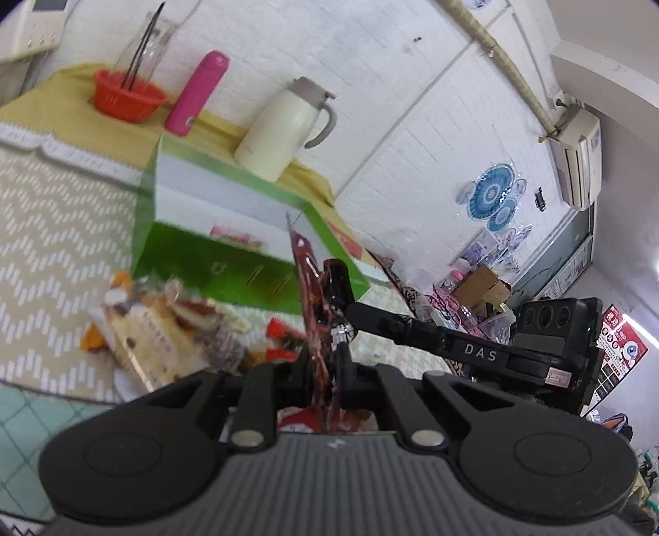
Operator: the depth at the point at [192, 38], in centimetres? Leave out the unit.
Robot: 46.9
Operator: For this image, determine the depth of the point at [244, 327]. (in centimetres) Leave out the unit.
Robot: 28.6
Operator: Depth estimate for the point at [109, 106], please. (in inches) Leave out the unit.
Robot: 14.7
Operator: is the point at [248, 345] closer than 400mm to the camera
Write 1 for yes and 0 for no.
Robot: 1
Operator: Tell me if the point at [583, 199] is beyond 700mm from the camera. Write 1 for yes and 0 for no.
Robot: 1
